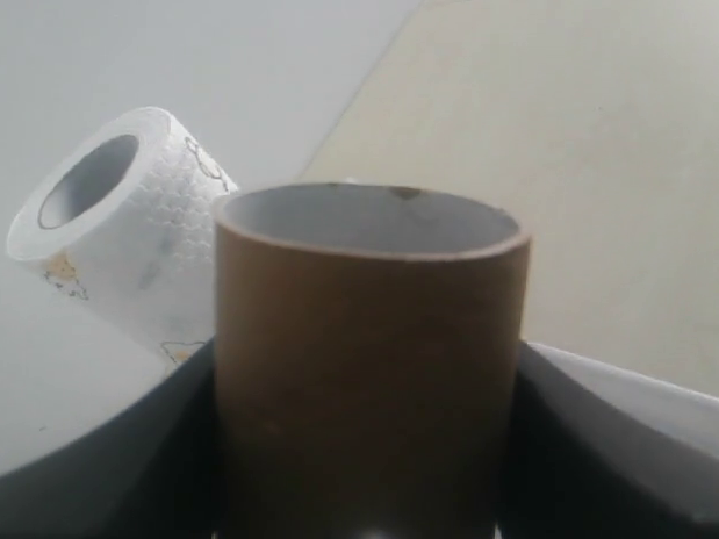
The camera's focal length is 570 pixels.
camera-to-long brown hollow cardboard tube near (372,340) distance - 3.3 in.
camera-to-spot at (594,372) distance - 12.8 in.
camera-to-spot at (254,139) distance - 21.0 in.
camera-to-spot at (508,59) distance - 21.0 in.
camera-to-spot at (172,40) distance - 17.7 in.
camera-to-spot at (55,258) distance - 8.0 in.
